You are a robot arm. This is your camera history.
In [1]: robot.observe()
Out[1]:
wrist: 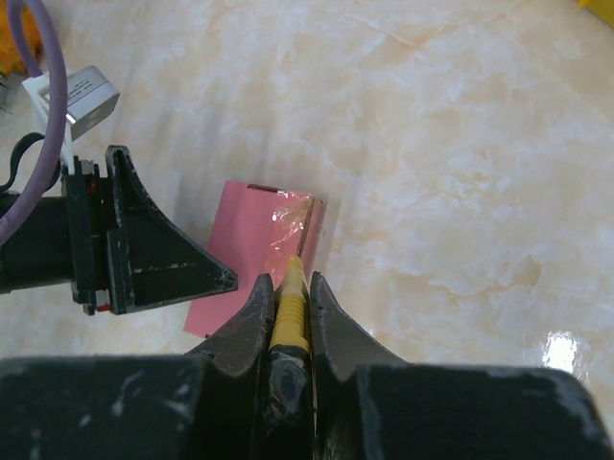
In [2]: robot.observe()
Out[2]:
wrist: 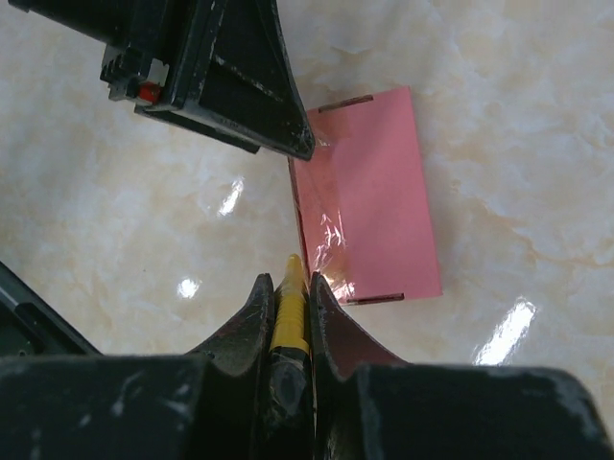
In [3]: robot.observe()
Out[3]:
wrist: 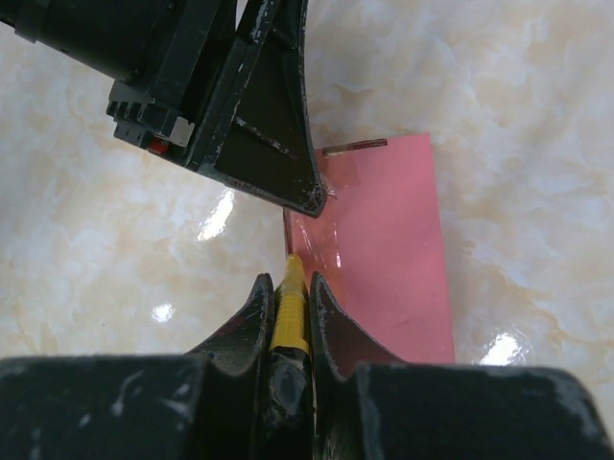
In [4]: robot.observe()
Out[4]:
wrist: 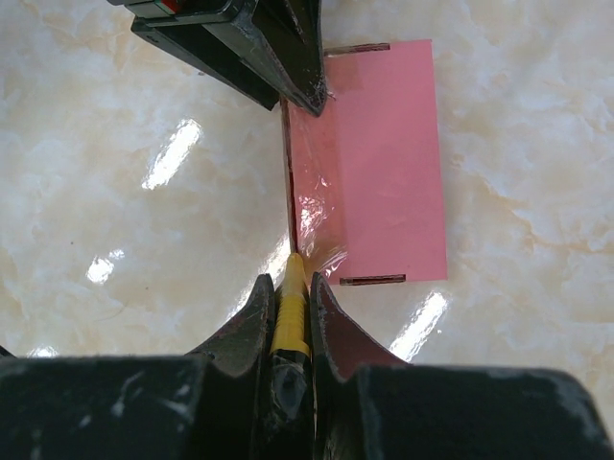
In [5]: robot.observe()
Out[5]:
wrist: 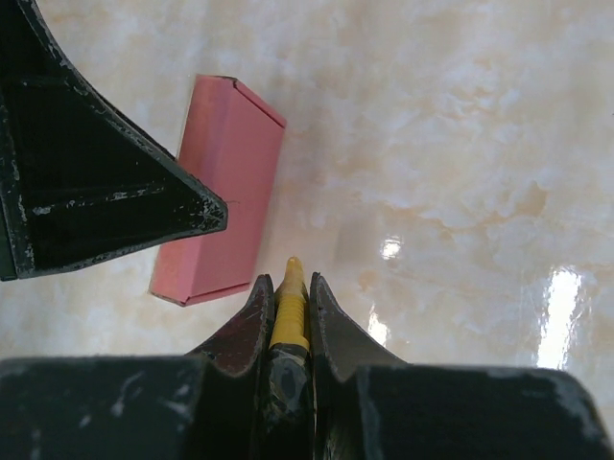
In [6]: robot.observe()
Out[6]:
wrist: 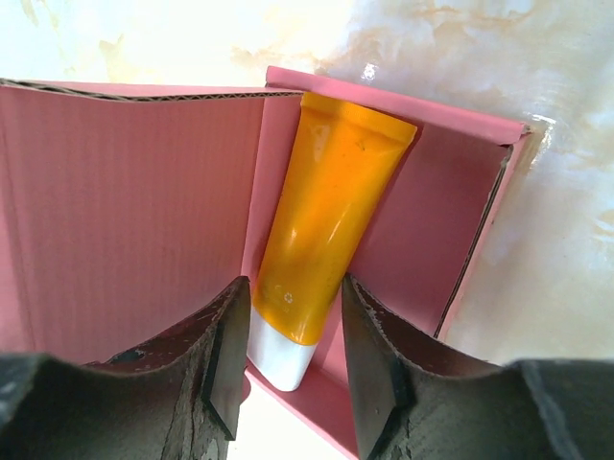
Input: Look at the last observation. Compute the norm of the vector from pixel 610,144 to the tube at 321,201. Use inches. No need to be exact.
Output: roughly 3 inches
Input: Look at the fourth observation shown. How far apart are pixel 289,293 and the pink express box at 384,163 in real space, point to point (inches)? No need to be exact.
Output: roughly 4 inches
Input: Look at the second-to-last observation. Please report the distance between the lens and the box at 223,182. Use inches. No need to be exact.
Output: roughly 8 inches
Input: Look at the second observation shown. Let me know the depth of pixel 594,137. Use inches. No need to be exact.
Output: roughly 9 inches
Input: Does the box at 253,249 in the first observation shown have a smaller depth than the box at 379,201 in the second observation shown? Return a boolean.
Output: false
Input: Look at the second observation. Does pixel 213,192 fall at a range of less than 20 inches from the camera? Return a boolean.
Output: true
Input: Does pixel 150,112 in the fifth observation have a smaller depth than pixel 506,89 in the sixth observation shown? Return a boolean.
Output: false
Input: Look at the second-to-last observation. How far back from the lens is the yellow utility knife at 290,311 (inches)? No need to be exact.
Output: roughly 4 inches
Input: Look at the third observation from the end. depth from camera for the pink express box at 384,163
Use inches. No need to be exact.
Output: roughly 8 inches
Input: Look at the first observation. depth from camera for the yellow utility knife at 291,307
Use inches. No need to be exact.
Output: roughly 5 inches
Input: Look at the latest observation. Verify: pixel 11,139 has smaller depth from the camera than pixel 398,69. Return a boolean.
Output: true
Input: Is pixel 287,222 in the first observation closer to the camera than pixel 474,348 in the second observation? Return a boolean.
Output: false
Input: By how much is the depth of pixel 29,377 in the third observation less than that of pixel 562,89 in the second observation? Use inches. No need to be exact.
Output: 8 inches
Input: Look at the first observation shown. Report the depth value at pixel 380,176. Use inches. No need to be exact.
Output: roughly 12 inches
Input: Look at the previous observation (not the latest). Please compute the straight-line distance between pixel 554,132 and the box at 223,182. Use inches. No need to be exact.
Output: roughly 8 inches
